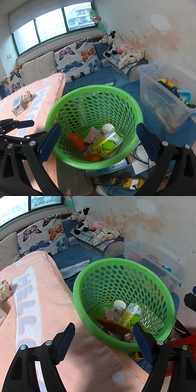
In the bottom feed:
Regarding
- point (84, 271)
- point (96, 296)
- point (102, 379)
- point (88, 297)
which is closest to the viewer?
point (102, 379)

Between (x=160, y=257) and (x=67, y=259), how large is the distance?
855 mm

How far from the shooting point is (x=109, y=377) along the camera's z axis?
0.107 meters

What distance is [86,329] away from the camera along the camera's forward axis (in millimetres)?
156

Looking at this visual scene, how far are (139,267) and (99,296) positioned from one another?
0.187m

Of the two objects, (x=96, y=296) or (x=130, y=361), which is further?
(x=96, y=296)

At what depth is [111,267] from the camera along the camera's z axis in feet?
0.989

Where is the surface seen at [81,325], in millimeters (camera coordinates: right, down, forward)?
(-29, 54, 161)

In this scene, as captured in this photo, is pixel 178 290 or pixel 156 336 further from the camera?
pixel 178 290

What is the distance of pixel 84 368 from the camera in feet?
0.383

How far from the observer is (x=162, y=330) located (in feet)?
0.551

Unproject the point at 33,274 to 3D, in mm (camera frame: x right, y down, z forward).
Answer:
(-207, -64, 253)

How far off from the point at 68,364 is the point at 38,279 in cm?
23.2

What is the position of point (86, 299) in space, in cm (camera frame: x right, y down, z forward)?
(-3.4, 1.7, 29.9)

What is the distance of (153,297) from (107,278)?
0.174 metres

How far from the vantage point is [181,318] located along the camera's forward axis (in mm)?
672

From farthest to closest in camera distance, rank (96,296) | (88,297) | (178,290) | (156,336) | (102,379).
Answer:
(178,290)
(96,296)
(88,297)
(156,336)
(102,379)

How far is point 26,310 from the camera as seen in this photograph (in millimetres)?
175

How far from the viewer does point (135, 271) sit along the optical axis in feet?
1.015

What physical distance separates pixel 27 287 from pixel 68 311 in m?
0.160

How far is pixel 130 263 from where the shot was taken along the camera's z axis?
0.973 feet

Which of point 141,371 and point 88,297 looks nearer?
point 141,371

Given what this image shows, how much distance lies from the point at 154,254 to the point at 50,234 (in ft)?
3.450
